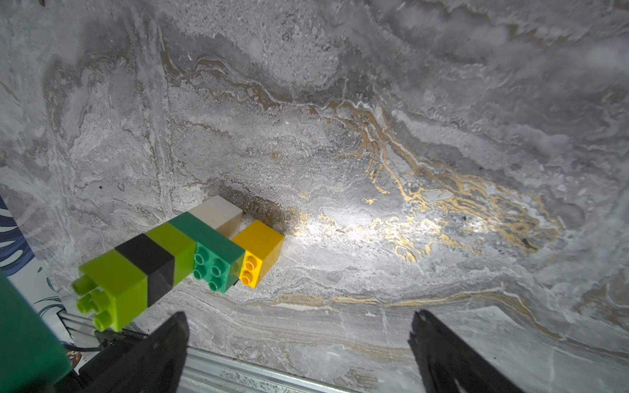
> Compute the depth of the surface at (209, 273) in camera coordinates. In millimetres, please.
176
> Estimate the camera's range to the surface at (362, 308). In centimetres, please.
20.6
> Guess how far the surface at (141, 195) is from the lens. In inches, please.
10.8
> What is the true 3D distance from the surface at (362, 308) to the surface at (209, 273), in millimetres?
133
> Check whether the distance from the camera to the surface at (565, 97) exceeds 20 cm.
no
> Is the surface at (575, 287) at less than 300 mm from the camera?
yes
